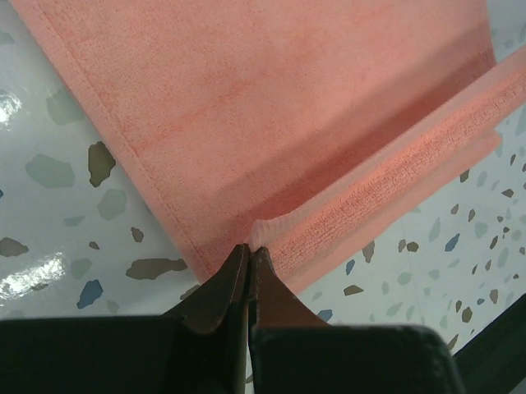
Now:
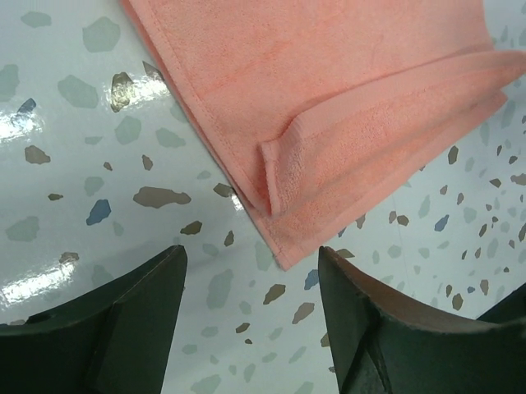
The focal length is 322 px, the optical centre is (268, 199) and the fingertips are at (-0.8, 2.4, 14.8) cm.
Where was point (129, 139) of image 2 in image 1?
[114, 214]
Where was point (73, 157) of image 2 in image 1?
[54, 242]
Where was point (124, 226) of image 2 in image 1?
[119, 302]
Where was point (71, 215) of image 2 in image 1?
[59, 302]
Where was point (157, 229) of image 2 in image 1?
[154, 300]
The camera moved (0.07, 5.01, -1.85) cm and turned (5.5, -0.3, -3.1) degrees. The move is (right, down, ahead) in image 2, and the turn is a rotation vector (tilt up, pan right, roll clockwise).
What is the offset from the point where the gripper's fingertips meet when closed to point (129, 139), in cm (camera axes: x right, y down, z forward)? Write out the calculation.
In image 1: (114, 214)
Lens distortion: small
With the camera's turn undone = (114, 214) rotated by (-5.5, 0.3, 3.1) degrees = (113, 237)
Parallax in y = 237 - 139 = 98 px
Pixels from centre = 237 - 199 = 38 px
Depth = (focal length · move down - pixels from centre · move ahead) / parallax = (322 · 5.01 - 38 · (-1.85)) / 98 = (1613.22 - (-70.3)) / 98 = 1683.52 / 98 = 17.2 cm
Right of the camera = (x - centre x) · depth / focal length = (129 - 268) · 17.2 / 322 = -7.4 cm
Down from the camera = (y - centre y) · depth / focal length = (139 - 199) · 17.2 / 322 = -3.2 cm
From the fingertips = (right, down, depth) - fingertips = (-7.4, -3.2, 17.2) - (-0.8, 2.4, 14.8) = (-6.6, -5.6, 2.4) cm
Is that point where the fingertips would close? no
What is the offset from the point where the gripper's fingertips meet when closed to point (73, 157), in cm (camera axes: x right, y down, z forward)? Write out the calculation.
In image 1: (54, 242)
Lens distortion: small
With the camera's turn undone = (54, 242) rotated by (-5.5, 0.3, 3.1) degrees = (50, 262)
Parallax in y = 262 - 157 = 105 px
Pixels from centre = 262 - 199 = 63 px
Depth = (focal length · move down - pixels from centre · move ahead) / parallax = (322 · 5.01 - 63 · (-1.85)) / 105 = (1613.22 - (-116.55)) / 105 = 1729.77 / 105 = 16.5 cm
Right of the camera = (x - centre x) · depth / focal length = (73 - 268) · 16.5 / 322 = -10.0 cm
Down from the camera = (y - centre y) · depth / focal length = (157 - 199) · 16.5 / 322 = -2.2 cm
From the fingertips = (right, down, depth) - fingertips = (-10.0, -2.2, 16.5) - (-0.8, 2.4, 14.8) = (-9.2, -4.6, 1.7) cm
Is that point where the fingertips would close? no
